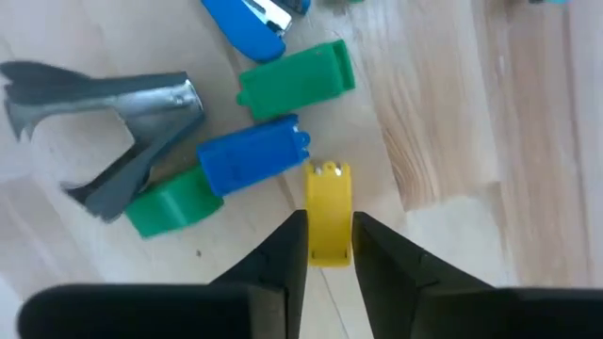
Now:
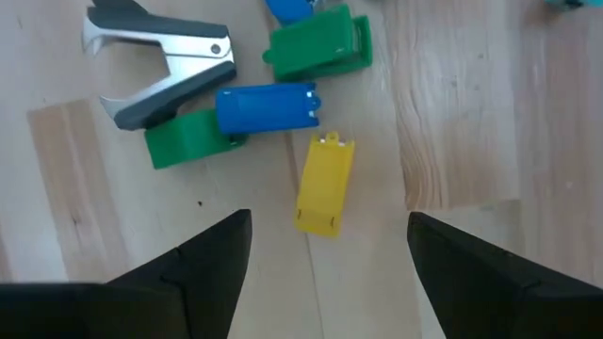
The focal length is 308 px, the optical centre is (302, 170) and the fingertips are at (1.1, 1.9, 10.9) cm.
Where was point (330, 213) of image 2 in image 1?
[342, 246]
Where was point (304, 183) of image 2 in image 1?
[311, 221]
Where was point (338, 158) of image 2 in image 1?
[339, 189]
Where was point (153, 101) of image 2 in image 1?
[125, 175]
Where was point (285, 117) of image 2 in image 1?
[276, 160]
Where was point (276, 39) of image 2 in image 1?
[249, 81]
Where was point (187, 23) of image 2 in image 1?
[140, 78]
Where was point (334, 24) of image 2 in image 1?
[319, 65]
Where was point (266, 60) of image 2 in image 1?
[240, 103]
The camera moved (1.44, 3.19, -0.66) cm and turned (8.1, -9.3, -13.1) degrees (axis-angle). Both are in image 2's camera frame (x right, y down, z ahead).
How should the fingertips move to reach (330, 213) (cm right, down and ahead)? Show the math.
Match in image 1: (342, 246)
Lens distortion: small
Without the rotation = (342, 246) rotated by (-8.1, 9.3, 13.1) degrees = (372, 311)
Shift in y = 311 - 213 = 98 px
Pixels from centre = 311 - 170 = 141 px
Depth = (focal length * move down - pixels from centre * move ahead) / shift = (308 * 3.19 - 141 * (-0.66)) / 98 = (982.52 - (-93.06)) / 98 = 1075.58 / 98 = 11.0 cm
Right of the camera = (x - centre x) * depth / focal length = (330 - 302) * 11.0 / 308 = 1.0 cm
Down from the camera = (y - centre y) * depth / focal length = (213 - 170) * 11.0 / 308 = 1.5 cm
From the fingertips = (right, down, depth) - fingertips = (1.0, 1.5, 11.0) - (1.1, 1.9, 10.9) = (-0.1, -0.4, 0.1) cm
Would closing now pinch that exact spot? yes
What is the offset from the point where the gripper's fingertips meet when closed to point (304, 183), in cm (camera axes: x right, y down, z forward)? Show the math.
Match in image 1: (311, 221)
Lens distortion: small
Without the rotation = (311, 221) rotated by (-8.1, 9.3, 13.1) degrees = (345, 275)
Shift in y = 275 - 183 = 92 px
Pixels from centre = 275 - 170 = 105 px
Depth = (focal length * move down - pixels from centre * move ahead) / shift = (308 * 3.19 - 105 * (-0.66)) / 92 = (982.52 - (-69.3)) / 92 = 1051.82 / 92 = 11.4 cm
Right of the camera = (x - centre x) * depth / focal length = (304 - 302) * 11.4 / 308 = 0.1 cm
Down from the camera = (y - centre y) * depth / focal length = (183 - 170) * 11.4 / 308 = 0.5 cm
From the fingertips = (right, down, depth) - fingertips = (0.1, 0.5, 11.4) - (1.1, 1.9, 10.9) = (-1.0, -1.4, 0.5) cm
Would closing now pinch that exact spot? maybe
